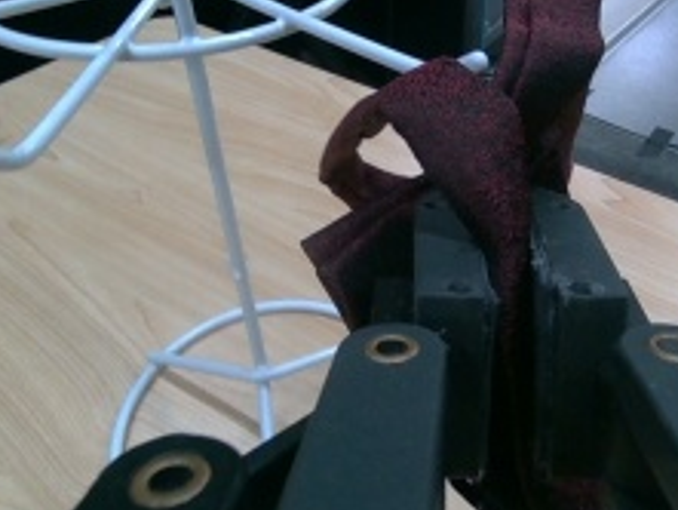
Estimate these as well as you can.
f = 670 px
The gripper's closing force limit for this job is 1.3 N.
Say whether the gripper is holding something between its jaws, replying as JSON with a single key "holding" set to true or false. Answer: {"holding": true}
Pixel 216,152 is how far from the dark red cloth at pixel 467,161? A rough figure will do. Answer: Approximately 15 centimetres.
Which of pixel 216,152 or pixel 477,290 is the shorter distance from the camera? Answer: Pixel 477,290.
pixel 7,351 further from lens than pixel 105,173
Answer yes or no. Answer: No.
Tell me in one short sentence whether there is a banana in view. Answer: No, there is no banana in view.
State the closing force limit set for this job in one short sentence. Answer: The closing force limit is 1.3 N.
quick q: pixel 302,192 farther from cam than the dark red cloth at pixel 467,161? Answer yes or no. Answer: Yes.
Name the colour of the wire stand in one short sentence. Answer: The wire stand is white.
